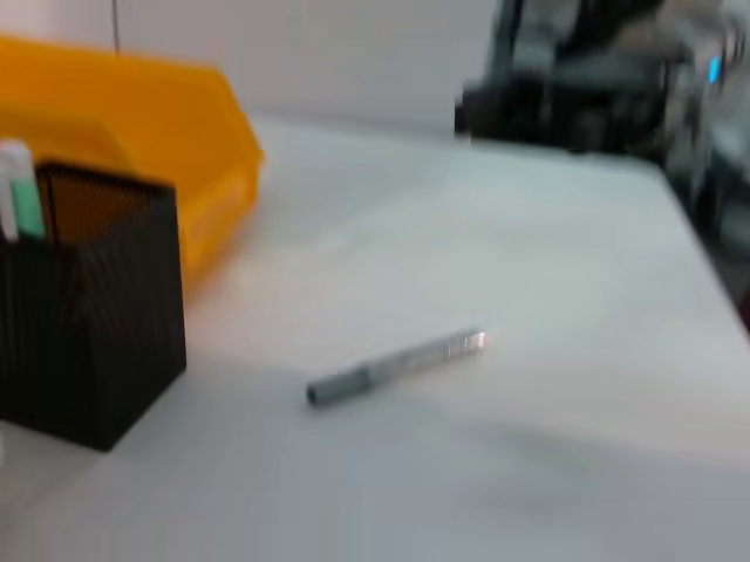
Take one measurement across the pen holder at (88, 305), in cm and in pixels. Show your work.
Actual size ≈ 13.1 cm
Opposite edges: (93, 171), (93, 449)
Size in the image = 449 - 171 = 278 px
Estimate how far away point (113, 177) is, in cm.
34.6
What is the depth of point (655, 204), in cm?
70.0
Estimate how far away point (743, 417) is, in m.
0.404
